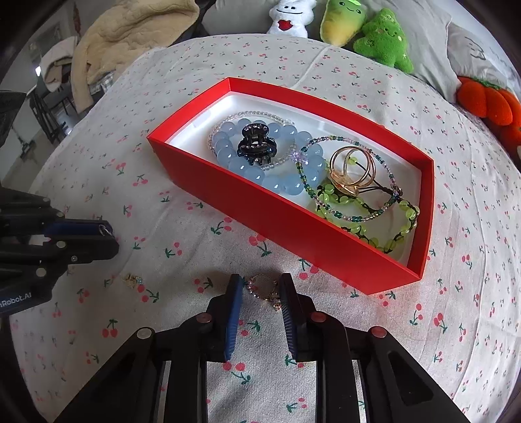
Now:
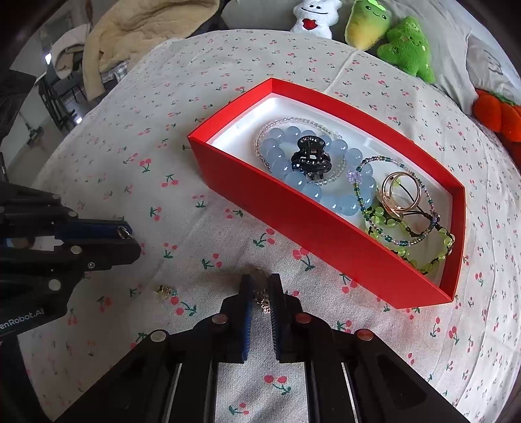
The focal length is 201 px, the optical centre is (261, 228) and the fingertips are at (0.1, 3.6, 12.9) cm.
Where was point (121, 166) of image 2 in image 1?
[101, 171]
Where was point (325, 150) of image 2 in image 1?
[269, 135]
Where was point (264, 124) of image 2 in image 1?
[220, 120]
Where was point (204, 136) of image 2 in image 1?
[162, 136]
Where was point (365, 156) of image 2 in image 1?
[313, 137]
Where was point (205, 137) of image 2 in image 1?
[164, 137]
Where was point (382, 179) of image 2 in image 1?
[330, 157]
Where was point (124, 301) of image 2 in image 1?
[99, 292]
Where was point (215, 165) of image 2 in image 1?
[174, 162]
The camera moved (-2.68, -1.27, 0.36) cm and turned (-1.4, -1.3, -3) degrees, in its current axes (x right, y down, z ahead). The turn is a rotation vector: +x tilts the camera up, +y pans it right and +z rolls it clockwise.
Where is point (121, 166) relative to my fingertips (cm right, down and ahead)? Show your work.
In image 1: (101, 171)
Lens distortion: too large to triangulate
Estimated depth ~ 16.2 cm
Right of the camera ~ -14.3 cm
Down from the camera ~ -6.4 cm
Offset = (right, down, depth) - fingertips = (-14.3, -6.4, 16.2) - (0.1, 3.6, 12.9) = (-14.4, -10.0, 3.3) cm
Between the fingers? no
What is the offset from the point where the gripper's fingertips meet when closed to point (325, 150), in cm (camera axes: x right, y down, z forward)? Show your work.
In image 1: (269, 135)
Lens distortion: too large to triangulate
Estimated depth ~ 11.7 cm
Right of the camera ~ 4.1 cm
Down from the camera ~ -5.0 cm
Offset = (right, down, depth) - fingertips = (4.1, -5.0, 11.7) - (0.1, 3.6, 12.9) = (4.0, -8.6, -1.2) cm
Between the fingers? no
